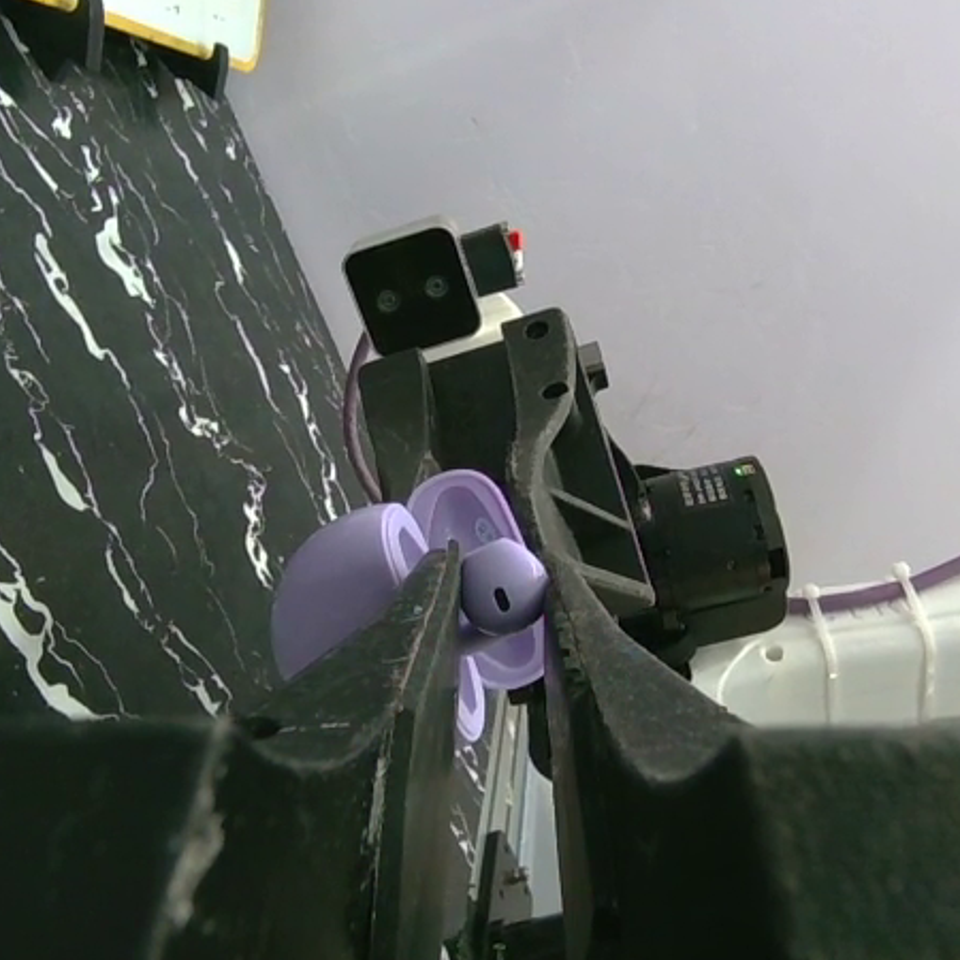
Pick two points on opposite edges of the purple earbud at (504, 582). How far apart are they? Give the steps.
True size ≈ 1.6 cm
Edge pixels: (504, 538), (504, 634)
Apparent size = 634 - 538 = 96 px
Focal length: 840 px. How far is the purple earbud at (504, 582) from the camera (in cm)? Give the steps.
Depth = focal length · true size / apparent size = 840 · 1.6 / 96 = 14.0 cm
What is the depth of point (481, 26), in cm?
59.2
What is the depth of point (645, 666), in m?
0.10
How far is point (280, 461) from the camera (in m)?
0.47
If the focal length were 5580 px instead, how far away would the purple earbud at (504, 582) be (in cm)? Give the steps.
Depth = focal length · true size / apparent size = 5580 · 1.6 / 96 = 93.0 cm
